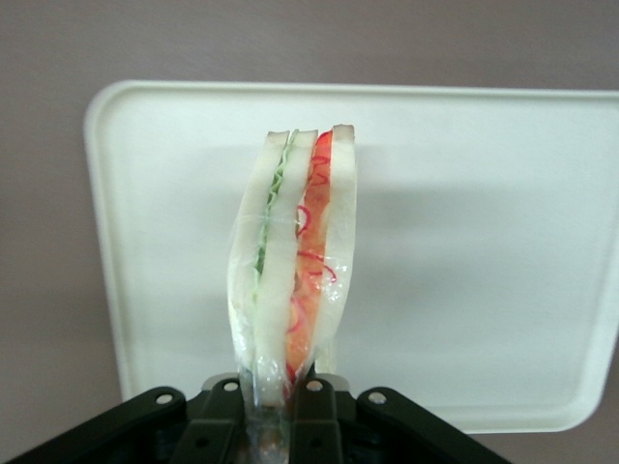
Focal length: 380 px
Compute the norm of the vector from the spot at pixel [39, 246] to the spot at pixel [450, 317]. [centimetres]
30.6 cm
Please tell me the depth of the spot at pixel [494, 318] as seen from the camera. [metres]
0.290 m
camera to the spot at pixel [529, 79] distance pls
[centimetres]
24.5 cm
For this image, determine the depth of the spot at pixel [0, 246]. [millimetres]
263 mm
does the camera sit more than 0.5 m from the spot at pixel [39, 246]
no
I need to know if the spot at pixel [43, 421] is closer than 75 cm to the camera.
yes
